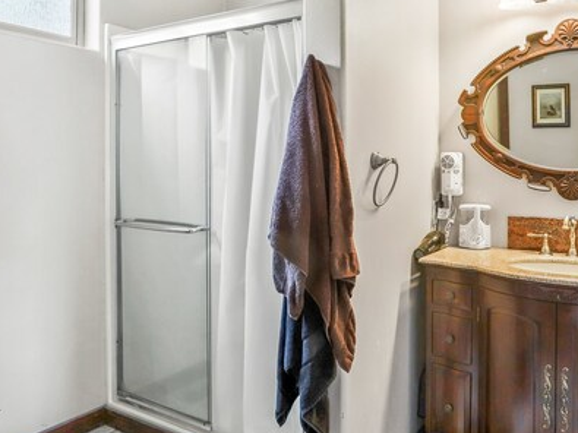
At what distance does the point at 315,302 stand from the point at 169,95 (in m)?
1.30

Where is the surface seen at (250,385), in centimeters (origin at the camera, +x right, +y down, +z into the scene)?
(-16, 71, 227)

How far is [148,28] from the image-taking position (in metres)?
2.56

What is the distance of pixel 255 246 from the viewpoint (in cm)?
219

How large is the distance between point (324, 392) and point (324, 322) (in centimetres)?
23

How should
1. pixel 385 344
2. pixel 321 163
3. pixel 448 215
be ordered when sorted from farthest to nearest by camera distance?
pixel 448 215
pixel 385 344
pixel 321 163

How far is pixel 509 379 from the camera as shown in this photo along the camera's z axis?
82.8 inches

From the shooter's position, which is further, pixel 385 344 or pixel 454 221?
pixel 454 221

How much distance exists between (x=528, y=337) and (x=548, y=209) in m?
0.72

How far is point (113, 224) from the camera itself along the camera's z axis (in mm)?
2705

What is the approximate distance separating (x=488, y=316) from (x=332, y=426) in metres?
0.77

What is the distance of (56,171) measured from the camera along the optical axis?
2.48 m

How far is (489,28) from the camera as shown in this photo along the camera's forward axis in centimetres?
249

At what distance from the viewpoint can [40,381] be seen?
2.48 meters

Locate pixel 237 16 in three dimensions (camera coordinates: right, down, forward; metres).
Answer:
(-0.22, -0.86, 2.12)

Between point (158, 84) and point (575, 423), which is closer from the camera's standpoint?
point (575, 423)

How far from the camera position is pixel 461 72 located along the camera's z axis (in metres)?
2.58

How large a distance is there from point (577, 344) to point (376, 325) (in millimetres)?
724

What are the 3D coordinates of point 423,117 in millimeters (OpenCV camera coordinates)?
(651, -481, 2445)

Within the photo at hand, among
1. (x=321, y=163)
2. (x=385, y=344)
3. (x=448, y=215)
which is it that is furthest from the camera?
(x=448, y=215)

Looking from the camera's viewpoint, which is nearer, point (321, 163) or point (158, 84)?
point (321, 163)

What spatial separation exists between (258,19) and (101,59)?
3.30ft

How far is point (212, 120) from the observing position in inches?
90.5
